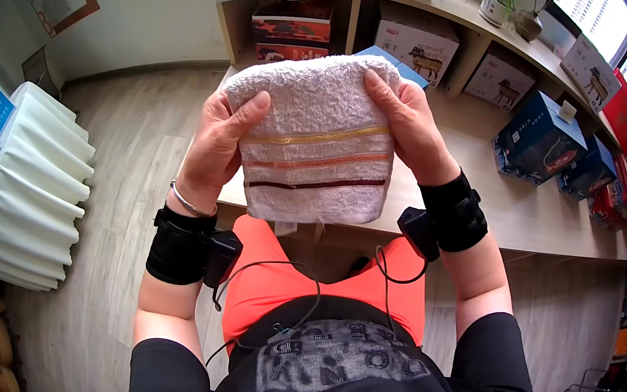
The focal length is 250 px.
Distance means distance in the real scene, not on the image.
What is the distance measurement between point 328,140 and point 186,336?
0.281 metres

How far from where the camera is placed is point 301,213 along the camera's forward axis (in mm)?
274

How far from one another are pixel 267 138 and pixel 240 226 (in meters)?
0.475

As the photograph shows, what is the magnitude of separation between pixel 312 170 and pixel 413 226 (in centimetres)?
12.9

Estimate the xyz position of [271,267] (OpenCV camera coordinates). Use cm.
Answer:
(-9.4, 16.0, 52.9)

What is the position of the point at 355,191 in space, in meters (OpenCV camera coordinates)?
(0.045, -0.005, 0.258)

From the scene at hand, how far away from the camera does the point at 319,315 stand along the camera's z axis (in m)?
0.391

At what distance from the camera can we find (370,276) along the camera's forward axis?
0.567m

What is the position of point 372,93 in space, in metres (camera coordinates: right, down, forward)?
(0.058, -0.100, 0.220)

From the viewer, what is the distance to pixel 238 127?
193 millimetres

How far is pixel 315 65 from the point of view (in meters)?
0.195

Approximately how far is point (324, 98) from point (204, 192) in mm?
146

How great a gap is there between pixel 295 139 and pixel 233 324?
414mm

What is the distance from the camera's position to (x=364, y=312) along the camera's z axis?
430 mm

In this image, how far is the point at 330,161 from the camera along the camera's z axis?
0.247m

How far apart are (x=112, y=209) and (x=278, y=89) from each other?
58.15 inches

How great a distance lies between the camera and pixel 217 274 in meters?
0.253

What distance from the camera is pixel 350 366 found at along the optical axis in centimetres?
21.6
